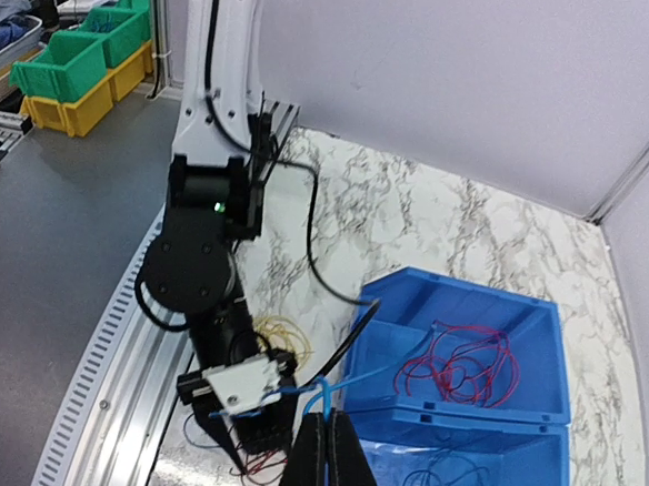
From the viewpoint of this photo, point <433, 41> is 573 mm away.
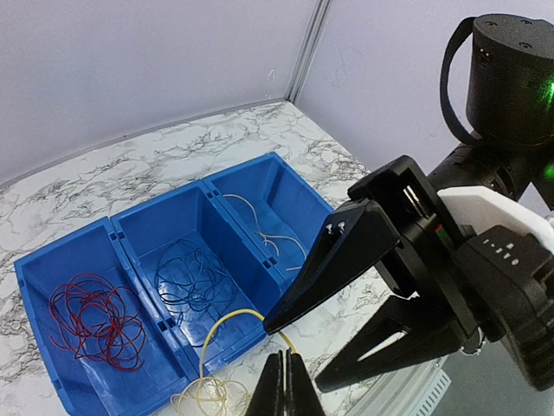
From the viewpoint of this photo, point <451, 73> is 531 mm away.
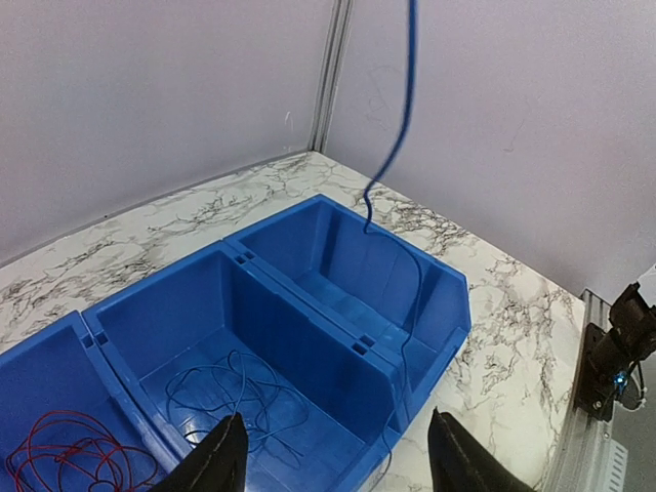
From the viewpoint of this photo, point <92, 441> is 231 mm away.
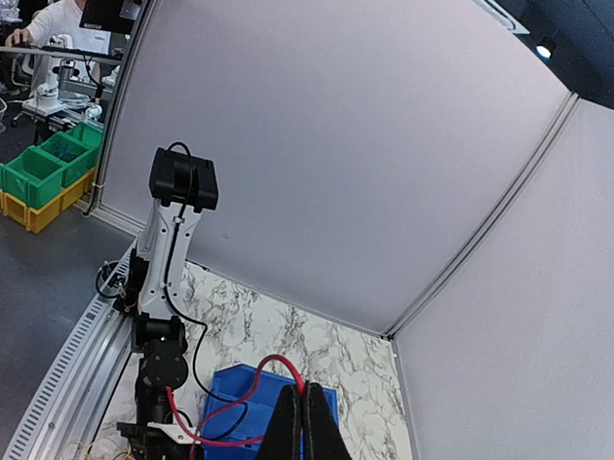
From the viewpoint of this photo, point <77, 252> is 686 mm away.
